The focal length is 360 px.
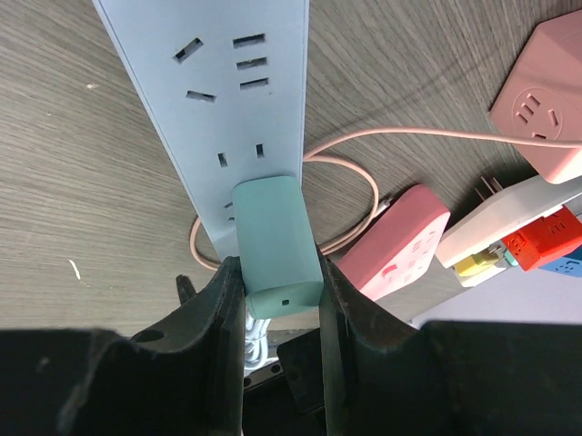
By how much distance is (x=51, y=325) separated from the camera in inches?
9.76

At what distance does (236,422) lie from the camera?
9.0 cm

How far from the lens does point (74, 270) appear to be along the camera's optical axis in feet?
0.666

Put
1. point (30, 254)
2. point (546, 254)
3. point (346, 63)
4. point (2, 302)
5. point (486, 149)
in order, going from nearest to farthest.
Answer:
point (346, 63)
point (30, 254)
point (2, 302)
point (486, 149)
point (546, 254)

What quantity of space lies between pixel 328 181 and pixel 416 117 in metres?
0.062

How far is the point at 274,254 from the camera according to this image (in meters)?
0.121

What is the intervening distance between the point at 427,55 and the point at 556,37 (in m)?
0.060

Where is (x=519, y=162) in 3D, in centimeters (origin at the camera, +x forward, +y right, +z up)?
(29.9, 19.3, 4.9)

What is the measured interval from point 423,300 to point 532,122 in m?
0.547

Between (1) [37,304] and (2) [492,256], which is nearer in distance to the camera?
(1) [37,304]

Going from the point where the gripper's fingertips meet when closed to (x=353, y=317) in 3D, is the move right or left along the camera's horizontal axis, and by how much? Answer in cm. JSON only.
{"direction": "right", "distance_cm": 1.8}

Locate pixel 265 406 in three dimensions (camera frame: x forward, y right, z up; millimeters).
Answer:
(197, -15, -104)

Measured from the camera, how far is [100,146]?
5.53 inches

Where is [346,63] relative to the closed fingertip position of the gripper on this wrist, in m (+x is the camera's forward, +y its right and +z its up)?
(0.000, 0.026, 0.084)

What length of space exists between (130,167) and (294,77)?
0.091m

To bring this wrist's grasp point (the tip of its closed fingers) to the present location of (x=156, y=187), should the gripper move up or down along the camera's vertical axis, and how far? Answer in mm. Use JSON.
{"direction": "up", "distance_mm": 34}

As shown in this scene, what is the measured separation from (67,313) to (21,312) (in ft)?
0.092

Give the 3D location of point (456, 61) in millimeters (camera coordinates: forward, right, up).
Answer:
(172, 80, 77)

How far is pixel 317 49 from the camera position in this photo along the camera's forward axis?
139 millimetres

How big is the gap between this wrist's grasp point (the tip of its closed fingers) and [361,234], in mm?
165

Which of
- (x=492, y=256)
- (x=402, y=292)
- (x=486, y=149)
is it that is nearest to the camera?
(x=486, y=149)

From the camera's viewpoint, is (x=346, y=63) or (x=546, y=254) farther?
(x=546, y=254)

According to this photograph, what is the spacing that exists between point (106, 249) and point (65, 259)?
2.1cm

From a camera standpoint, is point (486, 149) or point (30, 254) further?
point (486, 149)

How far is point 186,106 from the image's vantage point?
0.326 feet

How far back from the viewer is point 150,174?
0.163m

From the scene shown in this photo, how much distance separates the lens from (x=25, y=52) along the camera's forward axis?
0.104 m
